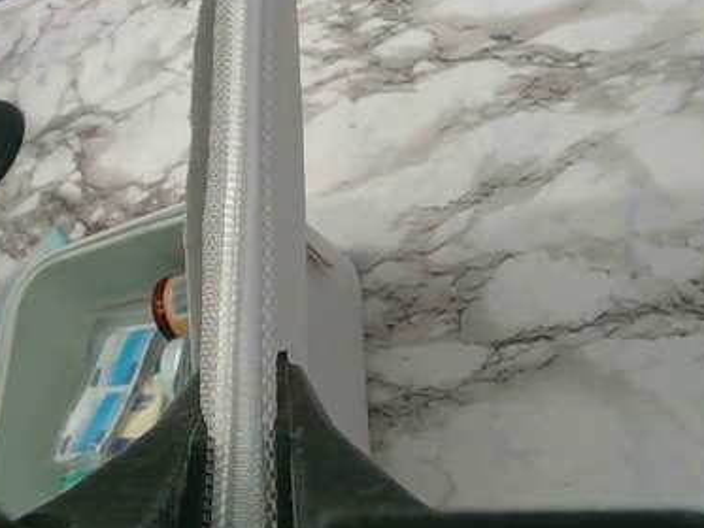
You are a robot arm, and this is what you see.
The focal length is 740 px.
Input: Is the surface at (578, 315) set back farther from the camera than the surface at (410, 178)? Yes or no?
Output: No.
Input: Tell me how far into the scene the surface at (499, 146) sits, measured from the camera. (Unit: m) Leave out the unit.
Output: 0.444
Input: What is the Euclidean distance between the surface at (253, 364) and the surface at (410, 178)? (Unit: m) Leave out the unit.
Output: 0.359
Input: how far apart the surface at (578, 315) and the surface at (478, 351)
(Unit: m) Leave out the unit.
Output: 0.053
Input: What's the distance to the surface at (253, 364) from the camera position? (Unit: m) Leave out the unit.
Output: 0.115
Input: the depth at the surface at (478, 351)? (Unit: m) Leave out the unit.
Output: 0.397
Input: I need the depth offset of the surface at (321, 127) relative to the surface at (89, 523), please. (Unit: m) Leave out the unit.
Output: 0.447
